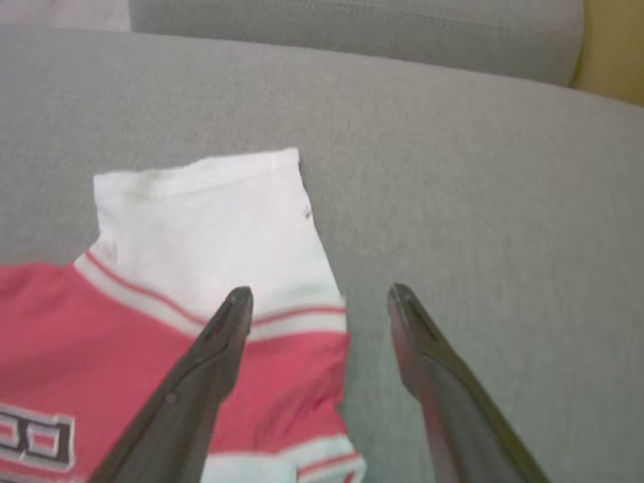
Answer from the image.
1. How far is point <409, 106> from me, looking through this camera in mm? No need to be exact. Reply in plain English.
Point <409, 106> lies at roughly 277mm from the camera.
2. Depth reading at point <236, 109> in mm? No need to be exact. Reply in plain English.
The z-distance from the camera to point <236, 109> is 265mm.
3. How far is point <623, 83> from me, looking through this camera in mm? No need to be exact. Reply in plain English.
Measured from the camera, point <623, 83> is 382mm away.
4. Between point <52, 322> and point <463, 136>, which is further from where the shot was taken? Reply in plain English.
Depth comparison of point <463, 136> and point <52, 322>: the farther is point <463, 136>.
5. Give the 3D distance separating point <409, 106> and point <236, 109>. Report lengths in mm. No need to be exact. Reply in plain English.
A straight line from point <409, 106> to point <236, 109> would be 135mm long.
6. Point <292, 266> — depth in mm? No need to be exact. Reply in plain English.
Measured from the camera, point <292, 266> is 197mm away.
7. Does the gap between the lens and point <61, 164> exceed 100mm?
yes
